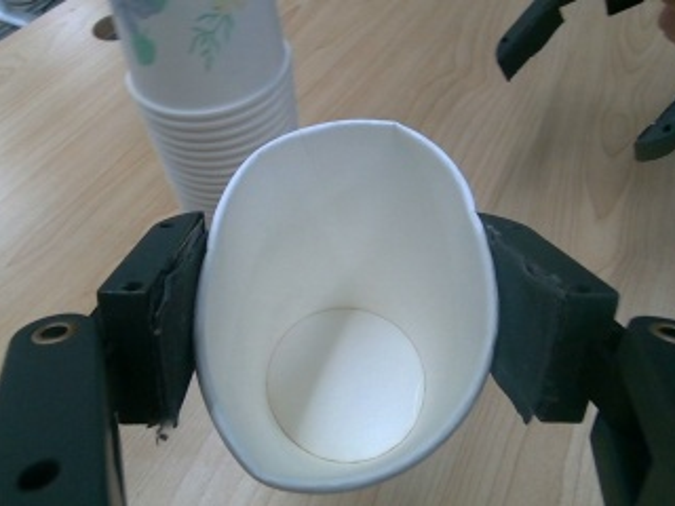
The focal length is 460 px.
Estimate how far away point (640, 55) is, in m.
0.35
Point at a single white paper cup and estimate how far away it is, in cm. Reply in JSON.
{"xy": [346, 306], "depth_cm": 15.2}
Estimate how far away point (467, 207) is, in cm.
10.1
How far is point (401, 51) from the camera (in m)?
0.37
